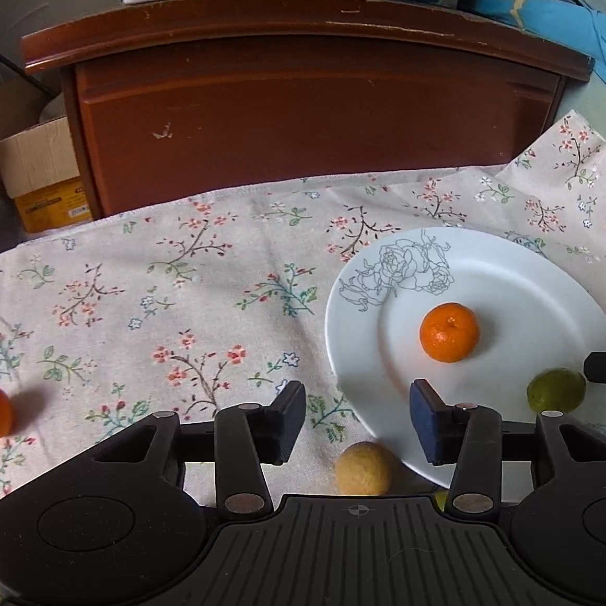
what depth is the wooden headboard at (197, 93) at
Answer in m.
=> 0.227 m from the camera.
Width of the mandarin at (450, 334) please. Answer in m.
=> Probably around 0.033 m.
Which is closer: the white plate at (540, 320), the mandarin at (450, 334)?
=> The mandarin is closest.
